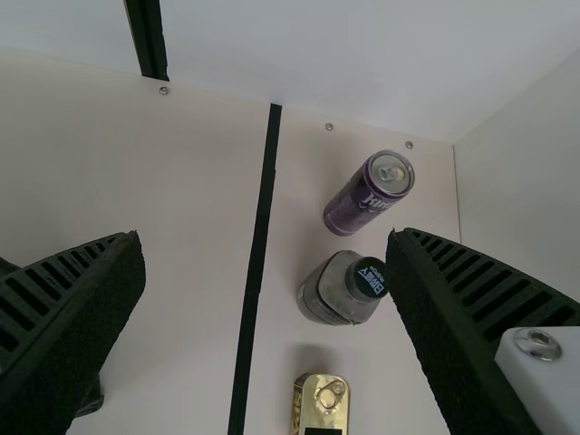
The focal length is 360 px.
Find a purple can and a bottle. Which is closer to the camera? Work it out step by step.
Purple can: pixel (362, 195), depth ~ 39.6 cm
Bottle: pixel (341, 290), depth ~ 34.0 cm
Comparison: 34.0 < 39.6
Closer to the camera: bottle
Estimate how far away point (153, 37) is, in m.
0.457
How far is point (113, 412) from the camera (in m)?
0.379
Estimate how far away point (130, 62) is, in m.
0.503
